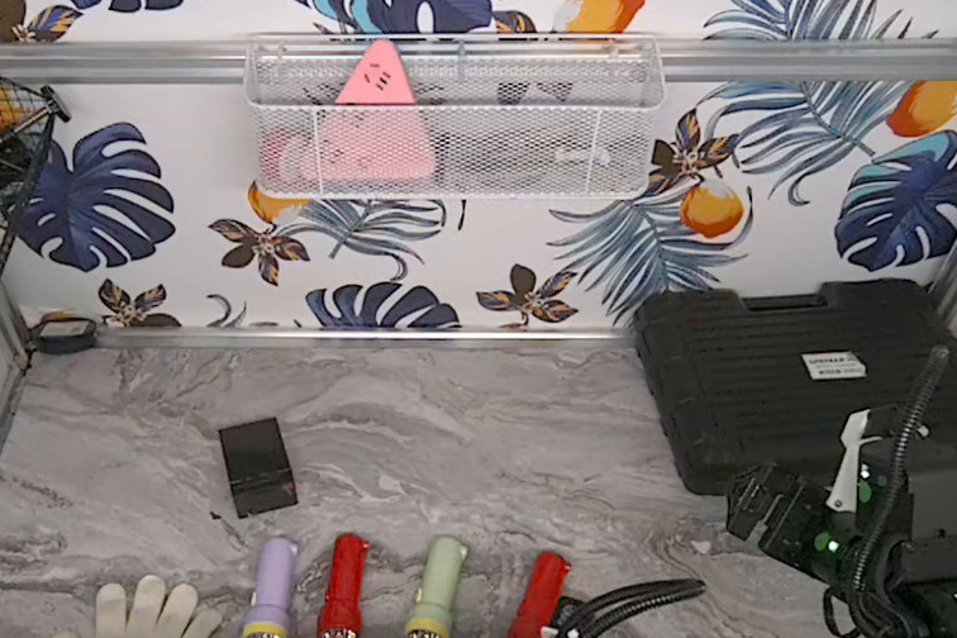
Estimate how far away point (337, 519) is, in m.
1.07
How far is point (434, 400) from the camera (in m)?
1.18
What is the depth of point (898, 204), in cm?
112.0
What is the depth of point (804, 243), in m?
1.17
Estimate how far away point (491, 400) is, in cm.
118.1
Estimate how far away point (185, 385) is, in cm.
119.6
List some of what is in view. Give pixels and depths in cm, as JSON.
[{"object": "small black box", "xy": [255, 455], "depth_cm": 107.4}, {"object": "black tape roll", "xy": [56, 332], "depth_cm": 123.2}]
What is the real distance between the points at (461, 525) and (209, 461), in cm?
31.0
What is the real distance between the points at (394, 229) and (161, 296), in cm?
32.9
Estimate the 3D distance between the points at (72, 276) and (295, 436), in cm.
37.2
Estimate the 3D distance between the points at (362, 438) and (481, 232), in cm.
29.3
